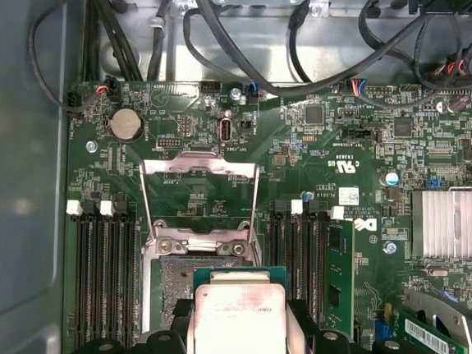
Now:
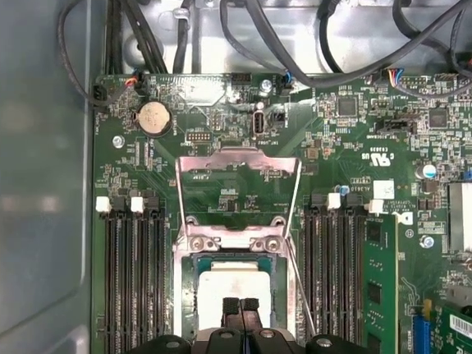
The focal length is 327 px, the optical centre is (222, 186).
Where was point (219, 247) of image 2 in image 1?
[187, 250]
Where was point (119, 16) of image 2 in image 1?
[96, 24]
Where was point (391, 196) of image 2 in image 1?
[356, 203]
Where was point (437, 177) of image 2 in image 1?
[401, 185]
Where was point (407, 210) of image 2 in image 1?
[371, 217]
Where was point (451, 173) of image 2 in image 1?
[414, 181]
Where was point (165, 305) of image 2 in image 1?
[134, 306]
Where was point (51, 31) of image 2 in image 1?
[21, 41]
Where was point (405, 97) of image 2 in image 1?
[371, 106]
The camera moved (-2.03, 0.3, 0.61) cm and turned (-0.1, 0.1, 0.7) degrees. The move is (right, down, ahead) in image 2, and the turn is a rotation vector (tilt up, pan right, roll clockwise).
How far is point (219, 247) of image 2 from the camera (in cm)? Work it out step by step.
Match in image 1: (187, 250)
Lens distortion: small
Without the rotation = (187, 250) rotated by (0.1, -0.1, -0.7) degrees = (187, 250)
Disparity in x = 187 - 219 = -32 px
Pixels from centre = 187 - 222 = -35 px
Depth = (focal length * move right - pixels from centre * move ahead) / disparity = (327 * (-2.03) - (-35) * 0.61) / (-32) = (-663.81 - (-21.35)) / (-32) = -642.46 / (-32) = 20.1 cm
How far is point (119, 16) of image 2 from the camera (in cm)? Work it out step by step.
Match in image 1: (96, 24)
Lens distortion: small
Without the rotation = (96, 24) rotated by (0.1, -0.1, -0.7) degrees = (93, 25)
Disparity in x = 93 - 119 = -26 px
Pixels from centre = 93 - 222 = -129 px
Depth = (focal length * move right - pixels from centre * move ahead) / disparity = (327 * (-2.03) - (-129) * 0.61) / (-26) = (-663.81 - (-78.69)) / (-26) = -585.12 / (-26) = 22.5 cm
